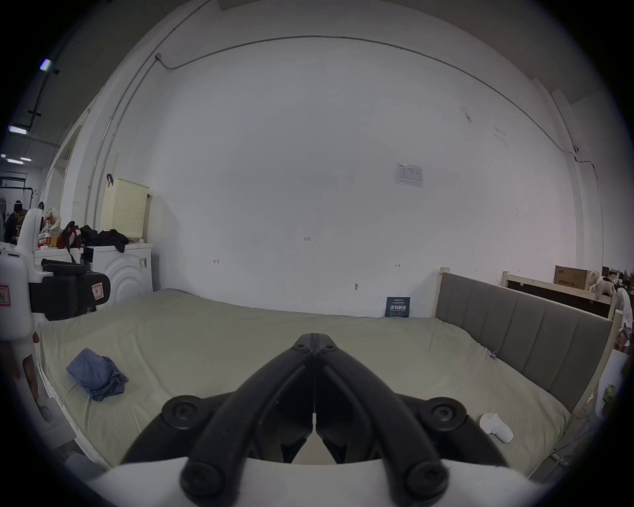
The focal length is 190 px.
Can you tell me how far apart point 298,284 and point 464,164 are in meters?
1.602

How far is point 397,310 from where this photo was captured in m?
1.162

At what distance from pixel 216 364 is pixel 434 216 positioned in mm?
1464

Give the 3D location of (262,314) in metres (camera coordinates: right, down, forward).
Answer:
(-0.313, 0.349, 1.013)

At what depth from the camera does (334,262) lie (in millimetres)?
1169

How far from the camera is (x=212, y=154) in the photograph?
3.825 feet

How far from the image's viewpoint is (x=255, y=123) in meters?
1.141

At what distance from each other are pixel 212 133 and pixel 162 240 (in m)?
0.971

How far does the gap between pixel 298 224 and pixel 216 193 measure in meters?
0.657

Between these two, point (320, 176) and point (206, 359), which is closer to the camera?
point (206, 359)

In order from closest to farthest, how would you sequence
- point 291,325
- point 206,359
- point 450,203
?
point 206,359, point 291,325, point 450,203

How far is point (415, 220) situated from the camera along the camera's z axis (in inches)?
44.85

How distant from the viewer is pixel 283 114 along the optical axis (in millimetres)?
1130

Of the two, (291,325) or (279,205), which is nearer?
(291,325)

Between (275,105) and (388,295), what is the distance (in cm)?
162.5

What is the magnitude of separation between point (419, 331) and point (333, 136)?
1.333 m

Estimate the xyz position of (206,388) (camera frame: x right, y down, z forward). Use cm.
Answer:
(-31.3, 38.2, 37.8)

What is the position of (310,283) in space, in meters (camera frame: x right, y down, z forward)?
(-0.040, 0.185, 1.178)

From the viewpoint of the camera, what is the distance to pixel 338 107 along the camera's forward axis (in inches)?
43.76

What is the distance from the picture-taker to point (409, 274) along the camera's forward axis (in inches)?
45.45

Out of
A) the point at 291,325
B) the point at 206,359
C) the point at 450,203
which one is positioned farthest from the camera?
the point at 450,203

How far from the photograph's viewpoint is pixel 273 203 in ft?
3.833

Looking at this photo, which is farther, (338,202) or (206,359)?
(338,202)
